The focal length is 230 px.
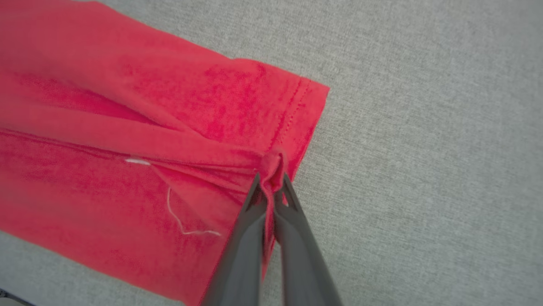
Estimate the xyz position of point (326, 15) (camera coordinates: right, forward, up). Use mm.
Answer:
(34, 139, 83)

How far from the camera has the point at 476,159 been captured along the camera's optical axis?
0.135 m

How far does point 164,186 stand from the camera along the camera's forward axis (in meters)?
0.120

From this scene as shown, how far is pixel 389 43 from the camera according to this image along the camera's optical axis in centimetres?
14.0

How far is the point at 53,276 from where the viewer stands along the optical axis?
121 millimetres

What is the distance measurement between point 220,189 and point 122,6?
0.408ft

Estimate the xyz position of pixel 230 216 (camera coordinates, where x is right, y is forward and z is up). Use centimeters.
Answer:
(-2.2, 11.9, -3.4)

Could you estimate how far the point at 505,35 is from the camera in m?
0.151

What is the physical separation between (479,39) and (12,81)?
0.291 meters

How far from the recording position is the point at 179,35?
0.129 metres

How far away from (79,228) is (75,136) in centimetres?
5.0

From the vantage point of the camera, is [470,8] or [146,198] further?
[470,8]

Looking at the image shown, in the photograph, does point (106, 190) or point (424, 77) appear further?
point (424, 77)

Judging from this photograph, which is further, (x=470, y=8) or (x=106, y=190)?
(x=470, y=8)

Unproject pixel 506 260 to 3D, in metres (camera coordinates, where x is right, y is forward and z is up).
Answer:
(0.138, 0.131, -0.063)

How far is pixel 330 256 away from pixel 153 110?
12.4cm

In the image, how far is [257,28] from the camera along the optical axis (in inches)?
5.26

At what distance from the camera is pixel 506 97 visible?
0.143 m

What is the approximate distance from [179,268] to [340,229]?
9.0 centimetres

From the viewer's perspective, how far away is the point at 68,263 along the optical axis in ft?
0.399

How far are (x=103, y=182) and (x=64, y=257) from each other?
0.053 m
